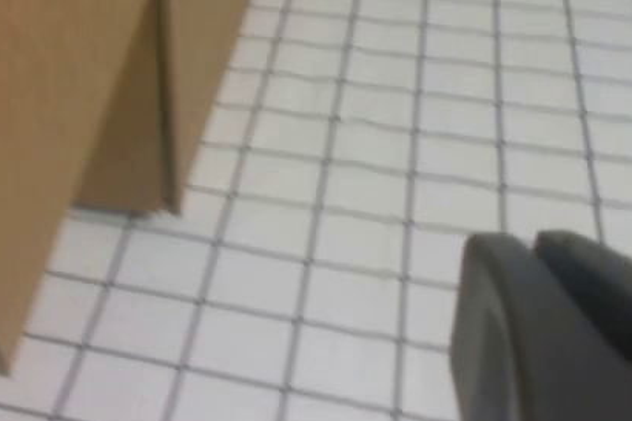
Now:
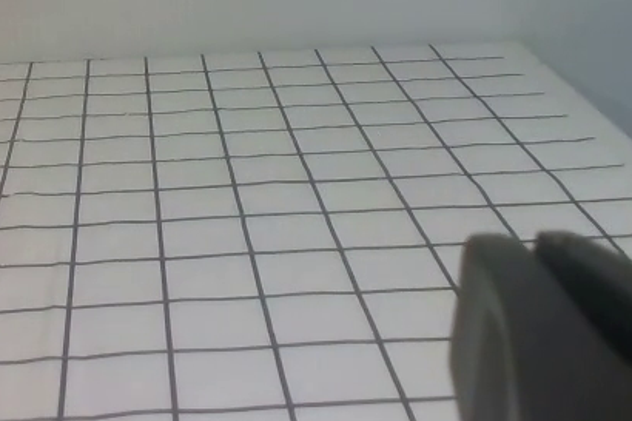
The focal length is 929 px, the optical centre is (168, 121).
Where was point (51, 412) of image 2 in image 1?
[386, 401]
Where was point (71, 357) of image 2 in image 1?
[406, 340]
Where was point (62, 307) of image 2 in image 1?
[396, 279]
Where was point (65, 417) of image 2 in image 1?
[402, 412]
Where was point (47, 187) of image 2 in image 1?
[382, 116]
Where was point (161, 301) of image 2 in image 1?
hidden
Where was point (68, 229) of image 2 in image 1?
[403, 175]
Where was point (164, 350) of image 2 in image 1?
hidden
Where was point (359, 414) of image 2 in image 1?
out of view
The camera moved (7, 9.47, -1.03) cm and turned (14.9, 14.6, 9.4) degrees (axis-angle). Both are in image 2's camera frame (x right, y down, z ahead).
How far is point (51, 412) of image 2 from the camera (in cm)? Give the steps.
Match in image 1: (386, 401)
Lens distortion: small
Without the rotation = (386, 401) rotated by (-14.9, -14.6, -9.4) degrees = (223, 653)
Parallax in y = 653 − 412 = 241 px
Pixels from centre = 653 − 121 = 532 px
Depth = (focal length × move down − pixels from centre × move ahead) / parallax = (929 × 9.47 − 532 × (-1.03)) / 241 = (8797.63 − (-547.96)) / 241 = 9345.59 / 241 = 38.8 cm
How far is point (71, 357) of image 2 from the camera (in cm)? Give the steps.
Match in image 1: (406, 340)
Lens distortion: small
Without the rotation = (406, 340) rotated by (-14.9, -14.6, -9.4) degrees = (230, 577)
Parallax in y = 577 − 357 = 220 px
Pixels from centre = 577 − 121 = 456 px
Depth = (focal length × move down − pixels from centre × move ahead) / parallax = (929 × 9.47 − 456 × (-1.03)) / 220 = (8797.63 − (-469.68)) / 220 = 9267.31 / 220 = 42.1 cm
